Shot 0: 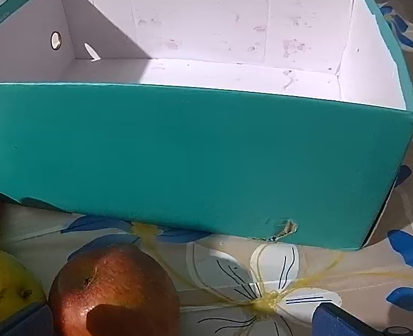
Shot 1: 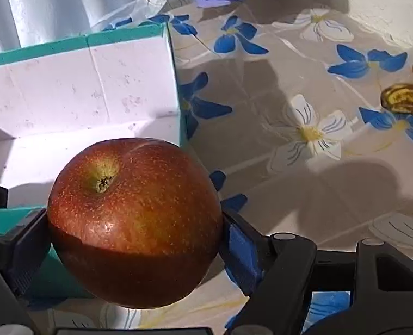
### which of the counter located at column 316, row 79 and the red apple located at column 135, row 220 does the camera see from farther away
The counter is further away.

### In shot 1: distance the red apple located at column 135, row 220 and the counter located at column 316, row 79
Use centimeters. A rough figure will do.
39 centimeters

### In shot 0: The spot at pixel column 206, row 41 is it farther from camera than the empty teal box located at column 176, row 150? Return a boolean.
True

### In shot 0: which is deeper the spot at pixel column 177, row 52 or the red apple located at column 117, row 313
The spot at pixel column 177, row 52 lies farther out.

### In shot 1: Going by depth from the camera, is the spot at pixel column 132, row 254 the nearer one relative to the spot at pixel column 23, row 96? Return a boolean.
True

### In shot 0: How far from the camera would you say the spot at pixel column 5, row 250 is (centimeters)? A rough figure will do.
The depth is 24 centimeters.

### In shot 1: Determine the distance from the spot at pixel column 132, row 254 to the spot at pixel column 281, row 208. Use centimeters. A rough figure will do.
I'd say 24 centimeters.

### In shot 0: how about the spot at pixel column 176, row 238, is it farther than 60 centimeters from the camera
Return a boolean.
False

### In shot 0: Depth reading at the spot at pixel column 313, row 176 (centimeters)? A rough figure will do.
I'd estimate 20 centimeters.

